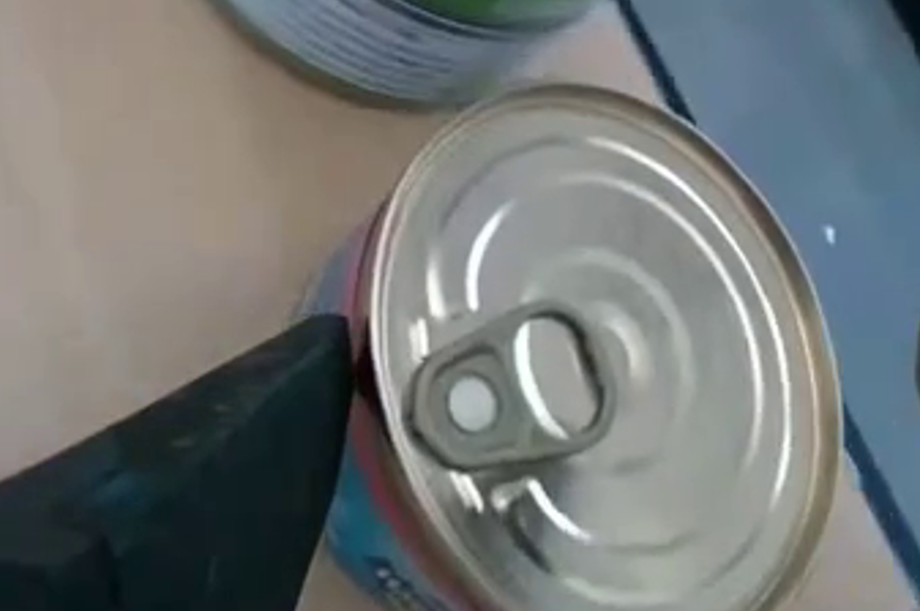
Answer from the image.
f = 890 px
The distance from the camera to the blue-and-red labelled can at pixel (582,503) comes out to 0.113 m.
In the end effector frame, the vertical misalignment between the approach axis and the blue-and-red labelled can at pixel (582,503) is 0.018 m down.
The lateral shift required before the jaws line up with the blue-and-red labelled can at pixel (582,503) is 0.005 m to the left.
